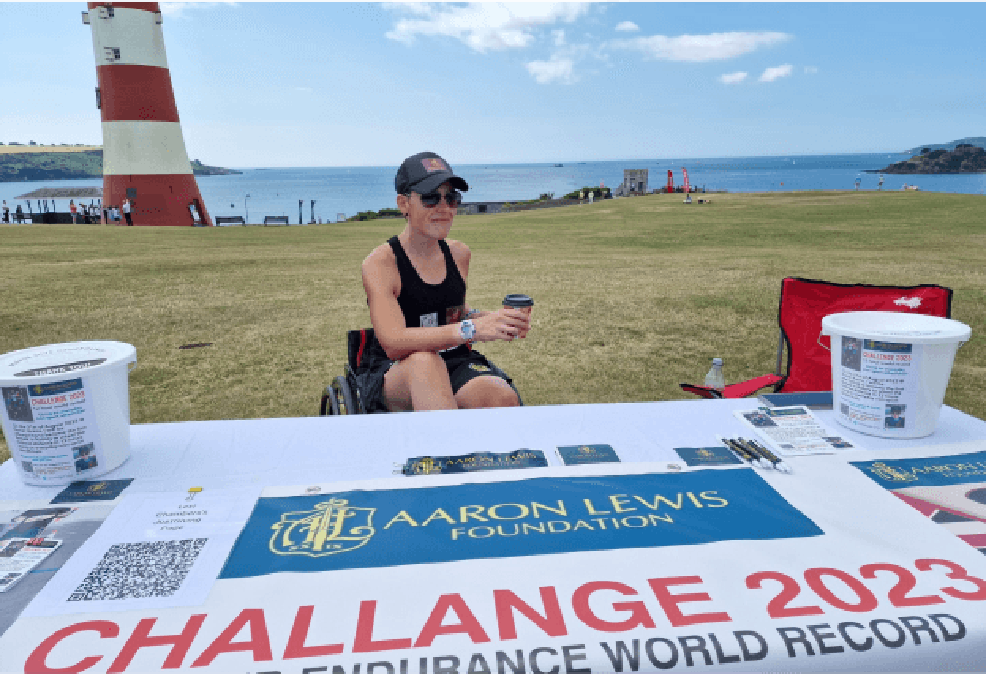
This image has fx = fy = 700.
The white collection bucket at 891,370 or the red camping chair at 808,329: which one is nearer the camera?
The white collection bucket is closer.
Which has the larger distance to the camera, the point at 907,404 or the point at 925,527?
I think the point at 907,404.
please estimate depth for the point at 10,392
Maybe 111.3 centimetres.
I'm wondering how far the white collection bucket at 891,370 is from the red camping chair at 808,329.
About 111.6 centimetres apart.
